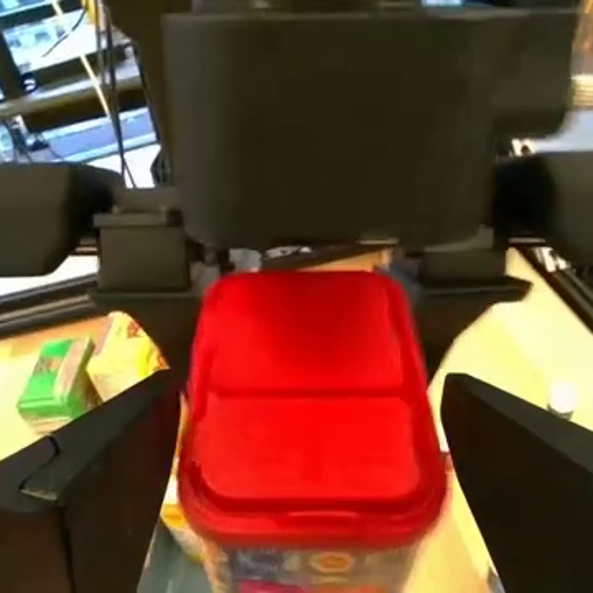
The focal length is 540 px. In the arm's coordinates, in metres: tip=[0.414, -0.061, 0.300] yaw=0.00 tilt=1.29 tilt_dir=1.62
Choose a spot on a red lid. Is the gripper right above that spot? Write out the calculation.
Red lid: pixel (312, 470)
Where the gripper would land: (309, 394)
Error right in the picture ≈ 0.000 m
Error up in the picture ≈ -0.024 m
Picture right, in the arm's axes = (cos(yaw), sin(yaw)) = (cos(0.00), sin(0.00)) = (1.000, 0.000)
Picture up, in the arm's axes = (-sin(yaw), cos(yaw)) = (0.000, 1.000)
Move = error right · picture right + error up · picture up = 0.000 · (1.000, 0.000) + (-0.024) · (0.000, 1.000) = (0.000, -0.024) m
Target = tip + move = (0.414, -0.061) + (0.000, -0.024) = (0.414, -0.085) m
Distance to move = √(0.000² + (-0.024)²) = 0.024 m
Lined up (within 0.02 m)? 0.024 ≥ 0.02, so no
